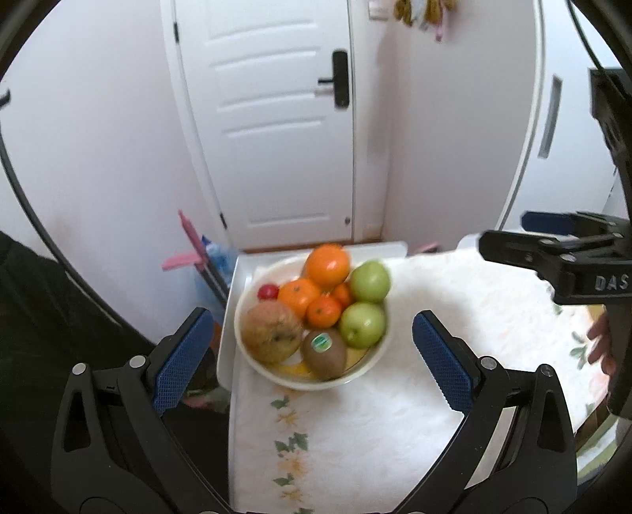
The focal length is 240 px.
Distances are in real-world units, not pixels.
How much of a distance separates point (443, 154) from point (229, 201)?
1050 mm

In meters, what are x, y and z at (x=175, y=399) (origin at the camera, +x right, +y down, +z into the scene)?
(-0.052, 0.058, 0.065)

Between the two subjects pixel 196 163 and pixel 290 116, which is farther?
pixel 196 163

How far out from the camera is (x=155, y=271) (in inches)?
28.75

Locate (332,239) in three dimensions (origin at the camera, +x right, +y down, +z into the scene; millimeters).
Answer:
(109, -19, 1494)

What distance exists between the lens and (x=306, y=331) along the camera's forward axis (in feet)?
0.929

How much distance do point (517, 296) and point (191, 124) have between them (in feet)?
4.203

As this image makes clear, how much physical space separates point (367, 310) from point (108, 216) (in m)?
0.699

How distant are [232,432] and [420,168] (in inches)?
36.92

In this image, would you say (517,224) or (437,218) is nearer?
(517,224)

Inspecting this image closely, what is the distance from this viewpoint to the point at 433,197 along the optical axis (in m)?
0.766

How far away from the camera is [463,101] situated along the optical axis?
18.44 inches

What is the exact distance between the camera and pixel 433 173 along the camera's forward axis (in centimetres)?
74.0

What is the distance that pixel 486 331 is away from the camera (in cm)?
26.5

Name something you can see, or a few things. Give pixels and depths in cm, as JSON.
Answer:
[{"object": "white bowl", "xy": [369, 365], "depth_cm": 23.1}, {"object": "white table", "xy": [231, 316], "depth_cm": 29.1}, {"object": "pale cloth", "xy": [375, 426], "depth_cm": 20.2}]

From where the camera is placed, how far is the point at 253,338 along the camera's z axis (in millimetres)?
226

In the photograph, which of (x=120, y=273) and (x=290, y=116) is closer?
(x=120, y=273)

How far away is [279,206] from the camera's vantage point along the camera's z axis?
1303 mm
